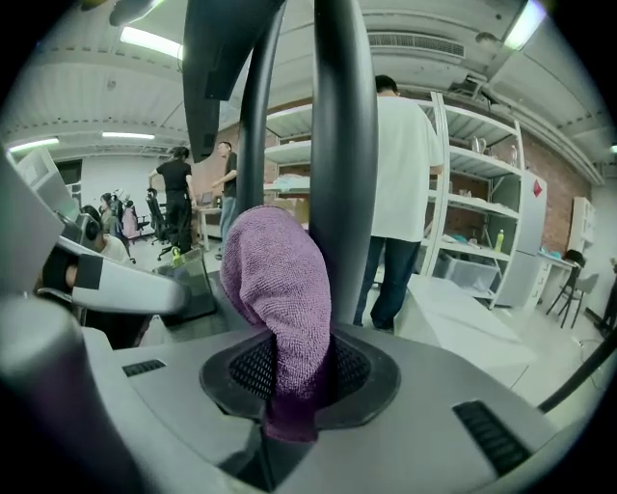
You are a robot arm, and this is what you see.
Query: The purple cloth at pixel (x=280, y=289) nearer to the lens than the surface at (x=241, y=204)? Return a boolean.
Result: True
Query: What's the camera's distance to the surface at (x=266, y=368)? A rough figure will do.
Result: Roughly 3 inches.
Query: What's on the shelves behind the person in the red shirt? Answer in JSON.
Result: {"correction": "No red shirt is plain to see; the person by the shelves wears a white or pale shirt", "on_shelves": "assorted items, including a yellow-green bottle"}
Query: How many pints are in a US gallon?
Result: 8 pints
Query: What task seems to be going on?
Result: Handling a cloth with a robot
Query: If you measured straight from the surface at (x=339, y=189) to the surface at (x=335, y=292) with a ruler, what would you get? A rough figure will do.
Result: Roughly 3 inches.
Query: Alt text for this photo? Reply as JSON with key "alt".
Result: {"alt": "Fisheye view of a purple cloth draped in a dark-rimmed opening on a grey robot, with people and white shelves in a workshop behind"}
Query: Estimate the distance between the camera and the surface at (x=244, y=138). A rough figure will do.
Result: Roughly 8 inches.
